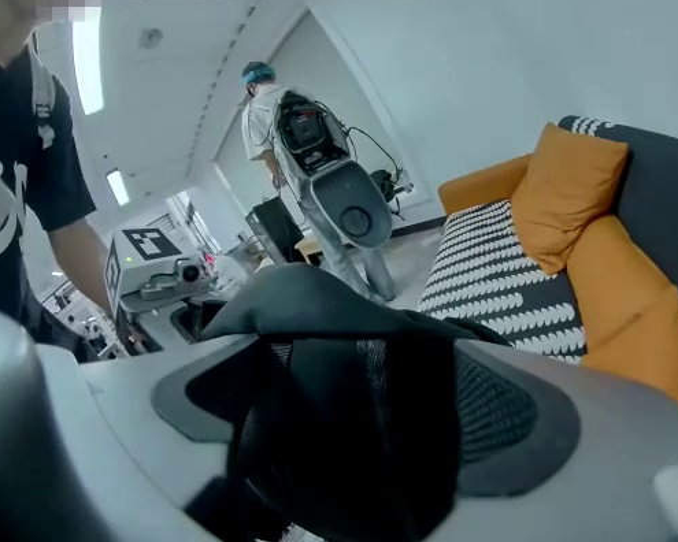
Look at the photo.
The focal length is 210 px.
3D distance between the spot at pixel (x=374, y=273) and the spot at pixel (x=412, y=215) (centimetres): 82.5
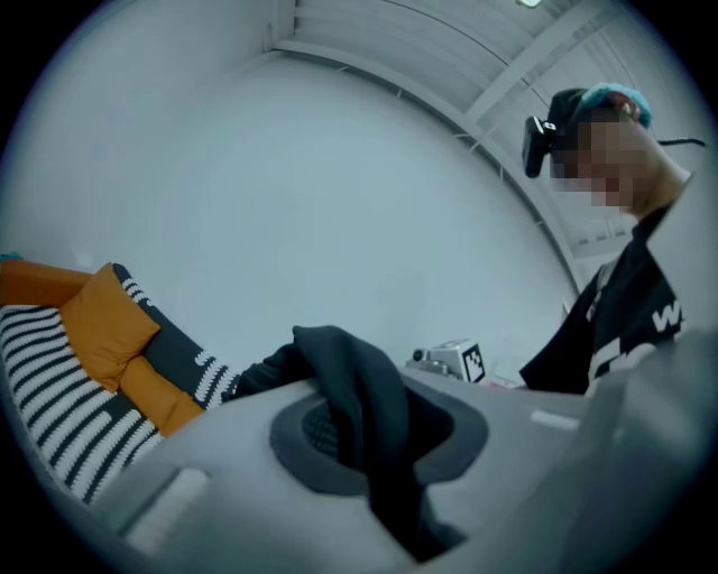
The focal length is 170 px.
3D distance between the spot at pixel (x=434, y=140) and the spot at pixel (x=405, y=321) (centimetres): 128.4
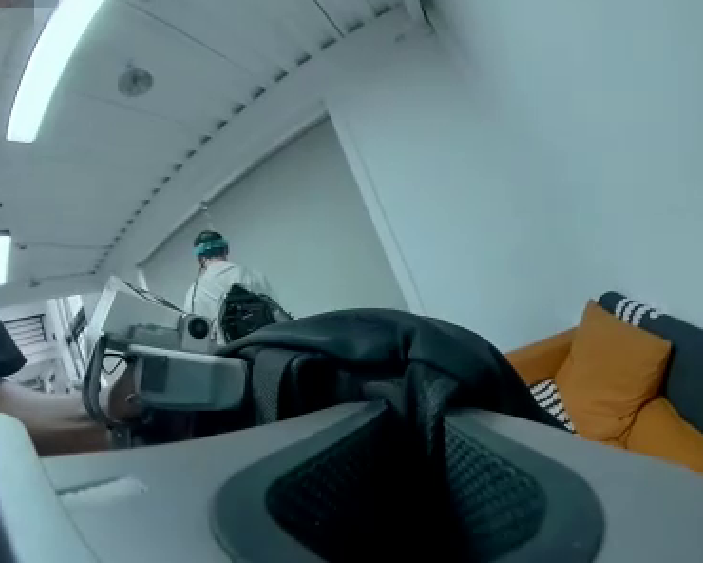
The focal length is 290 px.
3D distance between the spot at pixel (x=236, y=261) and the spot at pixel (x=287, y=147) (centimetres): 117.5
